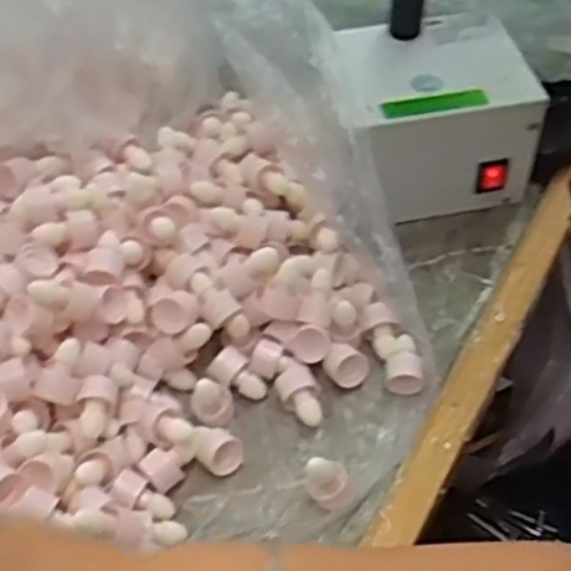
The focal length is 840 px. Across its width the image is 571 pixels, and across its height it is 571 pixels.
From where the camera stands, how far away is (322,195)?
589 millimetres

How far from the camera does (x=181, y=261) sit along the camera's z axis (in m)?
0.60

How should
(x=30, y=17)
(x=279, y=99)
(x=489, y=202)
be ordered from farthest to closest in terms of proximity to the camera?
1. (x=489, y=202)
2. (x=279, y=99)
3. (x=30, y=17)

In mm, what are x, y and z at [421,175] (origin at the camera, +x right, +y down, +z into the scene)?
(107, -85, 666)

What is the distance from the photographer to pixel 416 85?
63.9 centimetres

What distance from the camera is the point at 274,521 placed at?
1.711ft

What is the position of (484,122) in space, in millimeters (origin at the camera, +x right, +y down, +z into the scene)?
(150, -121, 637)

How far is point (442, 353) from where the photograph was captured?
60.0 centimetres

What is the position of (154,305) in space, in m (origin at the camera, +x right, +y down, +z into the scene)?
(-0.090, 0.015, 0.578)

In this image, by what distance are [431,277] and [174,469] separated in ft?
0.84

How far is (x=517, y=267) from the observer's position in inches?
24.57

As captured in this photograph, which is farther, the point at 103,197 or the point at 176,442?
the point at 103,197

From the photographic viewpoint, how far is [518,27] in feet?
2.33

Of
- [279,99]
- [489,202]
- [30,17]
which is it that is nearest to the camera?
[30,17]

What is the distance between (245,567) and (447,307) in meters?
0.32

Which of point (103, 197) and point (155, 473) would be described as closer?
point (155, 473)

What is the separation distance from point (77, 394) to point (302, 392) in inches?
5.82

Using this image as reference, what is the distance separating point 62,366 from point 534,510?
0.90 metres

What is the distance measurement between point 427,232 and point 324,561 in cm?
36.8

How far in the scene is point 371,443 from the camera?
552 millimetres

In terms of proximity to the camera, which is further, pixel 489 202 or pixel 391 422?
pixel 489 202

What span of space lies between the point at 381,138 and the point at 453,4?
160 millimetres

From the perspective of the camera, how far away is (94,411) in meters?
0.53
